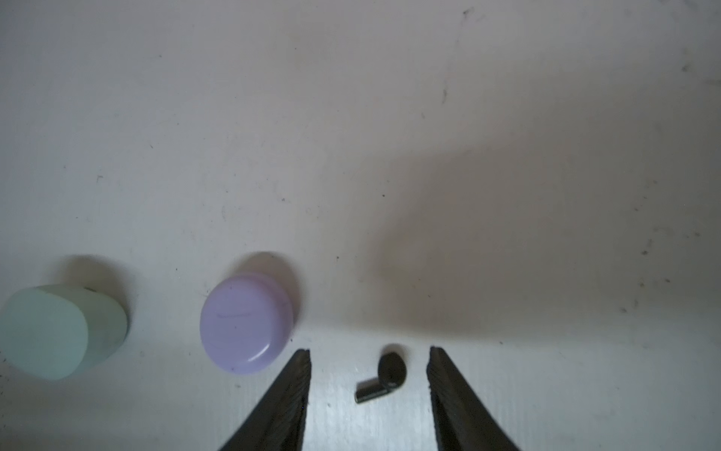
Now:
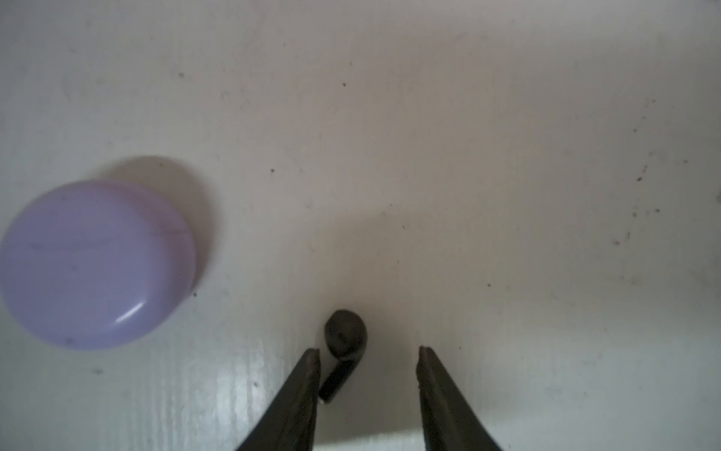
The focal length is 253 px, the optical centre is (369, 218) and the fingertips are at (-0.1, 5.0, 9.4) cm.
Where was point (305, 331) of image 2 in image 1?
[360, 369]
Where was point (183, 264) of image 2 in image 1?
[288, 322]
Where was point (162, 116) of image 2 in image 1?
[271, 226]
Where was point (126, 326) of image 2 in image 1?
[259, 360]
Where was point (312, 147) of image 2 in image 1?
[362, 240]
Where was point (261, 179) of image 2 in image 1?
[330, 263]
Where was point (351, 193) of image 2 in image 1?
[389, 270]
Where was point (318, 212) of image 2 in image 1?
[367, 285]
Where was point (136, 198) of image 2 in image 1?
[263, 284]
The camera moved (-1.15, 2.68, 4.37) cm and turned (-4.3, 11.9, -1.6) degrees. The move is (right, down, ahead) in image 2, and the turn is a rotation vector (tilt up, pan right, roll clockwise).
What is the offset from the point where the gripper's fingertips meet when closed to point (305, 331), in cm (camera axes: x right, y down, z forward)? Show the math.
In image 1: (360, 369)
Lens distortion: small, but non-square pixels can throw off triangulation
Depth ≈ 9.8 cm
Right of the camera ≈ -2.5 cm
Down from the camera ≈ 4.1 cm
From the fingertips = (right, down, depth) − fingertips = (-2.5, 4.1, 9.8) − (-0.1, 5.0, 9.4) = (-2.4, -0.9, 0.4) cm
Between the fingers? maybe
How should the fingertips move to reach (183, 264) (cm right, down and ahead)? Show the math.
In image 1: (288, 322)
Lens distortion: small, but non-square pixels can throw off triangulation
Depth ≈ 8.0 cm
Right of the camera = (x − centre x) × depth ÷ focal length = (183 − 369) × 8.0 ÷ 253 = -5.9 cm
Down from the camera = (y − centre y) × depth ÷ focal length = (264 − 218) × 8.0 ÷ 253 = 1.5 cm
From the fingertips = (right, down, depth) − fingertips = (-5.9, 1.5, 8.0) − (-0.1, 5.0, 9.4) = (-5.8, -3.5, -1.4) cm
Between the fingers? no
